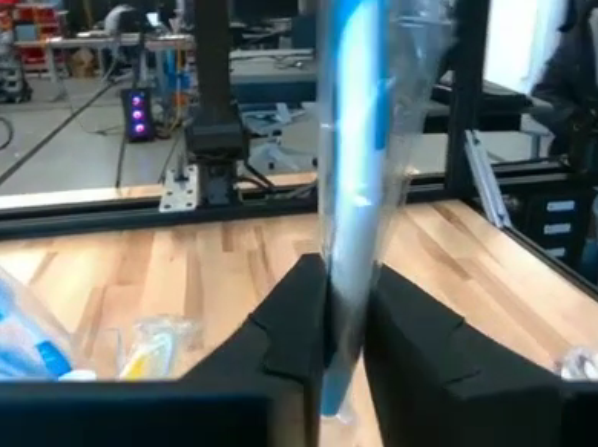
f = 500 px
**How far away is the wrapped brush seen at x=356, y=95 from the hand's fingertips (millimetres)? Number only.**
46

